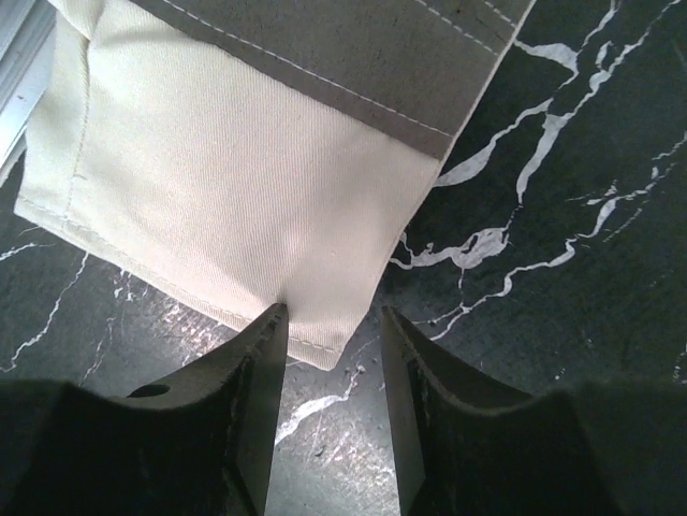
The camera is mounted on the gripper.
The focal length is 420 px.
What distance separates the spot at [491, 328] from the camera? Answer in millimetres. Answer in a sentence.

From the lens, the spot at [491, 328] is about 159 mm away.

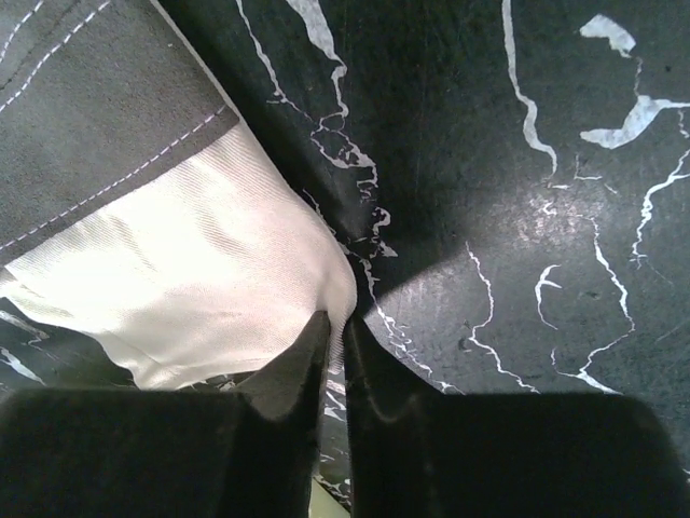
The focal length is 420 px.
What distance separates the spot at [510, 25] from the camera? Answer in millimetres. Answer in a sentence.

From the lens, the spot at [510, 25] is about 86 mm away.

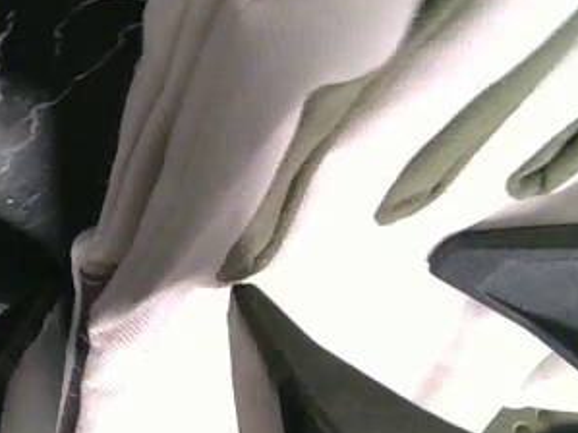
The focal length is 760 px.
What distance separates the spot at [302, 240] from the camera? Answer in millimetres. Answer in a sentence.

From the lens, the spot at [302, 240] is about 142 mm away.

